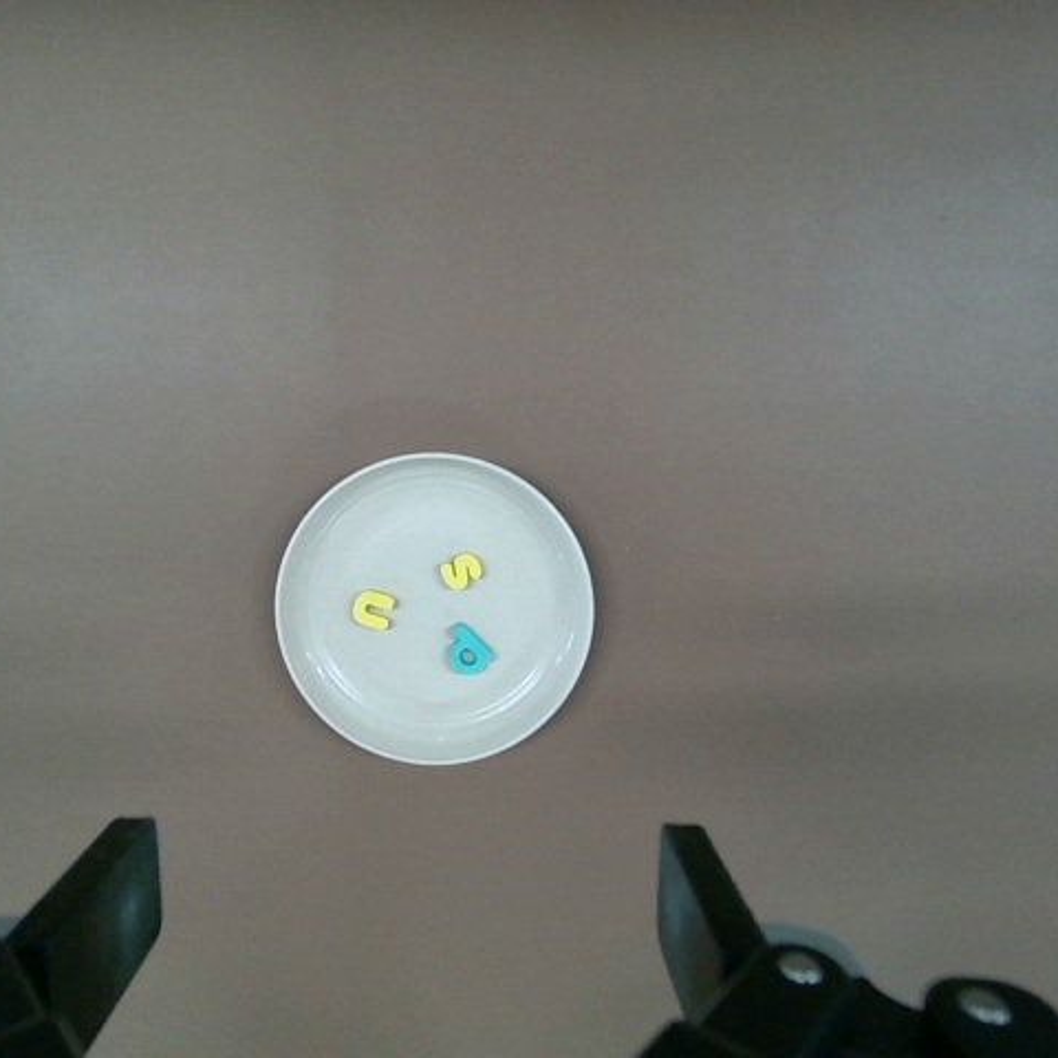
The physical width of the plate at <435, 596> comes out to 19.8 centimetres.
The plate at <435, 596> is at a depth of 54.8 centimetres.
